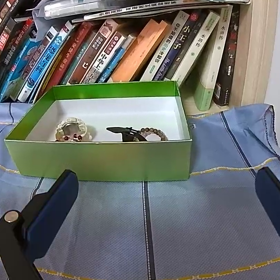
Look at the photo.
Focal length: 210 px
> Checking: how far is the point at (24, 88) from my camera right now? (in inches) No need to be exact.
The depth is 19 in.
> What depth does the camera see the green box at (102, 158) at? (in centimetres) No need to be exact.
Roughly 28 cm.
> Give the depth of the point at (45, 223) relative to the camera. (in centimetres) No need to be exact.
About 8 cm from the camera.
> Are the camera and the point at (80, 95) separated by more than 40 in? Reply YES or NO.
NO
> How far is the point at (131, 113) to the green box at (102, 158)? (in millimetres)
Straight line: 199 mm.
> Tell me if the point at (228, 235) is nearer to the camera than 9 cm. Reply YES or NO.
NO
